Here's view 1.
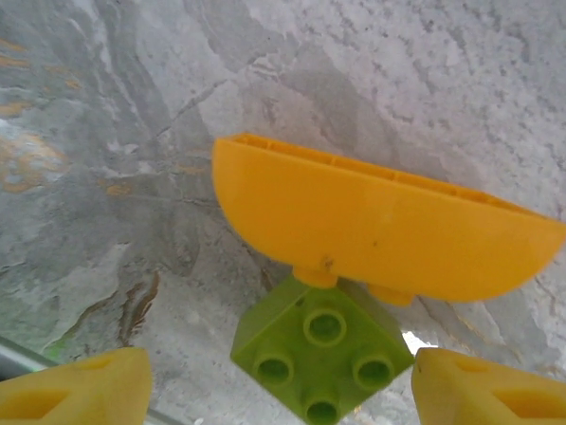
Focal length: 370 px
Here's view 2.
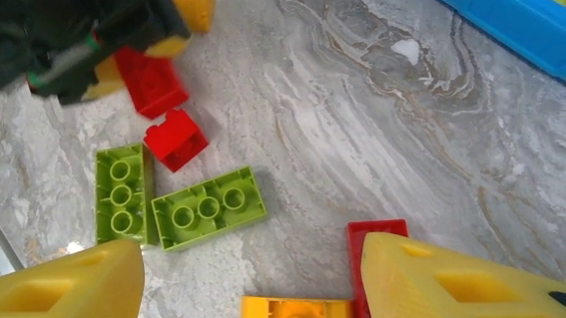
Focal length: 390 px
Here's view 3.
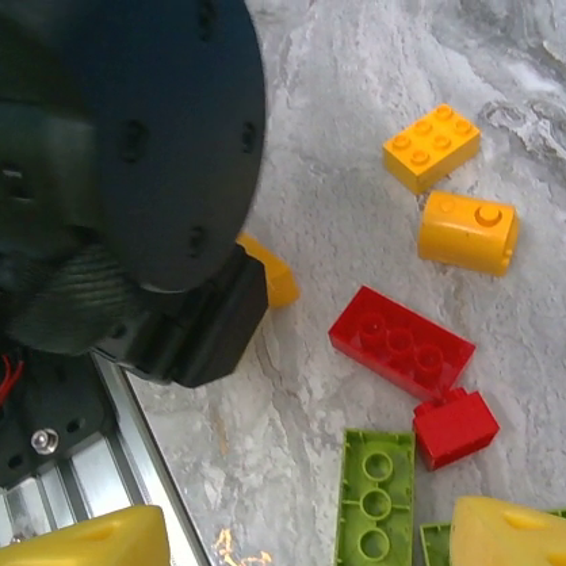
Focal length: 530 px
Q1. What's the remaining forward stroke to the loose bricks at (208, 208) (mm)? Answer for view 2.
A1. 119 millimeters

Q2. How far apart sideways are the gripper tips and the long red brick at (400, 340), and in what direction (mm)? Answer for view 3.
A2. Right 47 millimeters

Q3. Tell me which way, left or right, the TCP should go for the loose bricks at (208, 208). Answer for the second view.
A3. Left

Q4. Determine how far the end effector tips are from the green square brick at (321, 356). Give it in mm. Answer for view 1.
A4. 13 millimeters

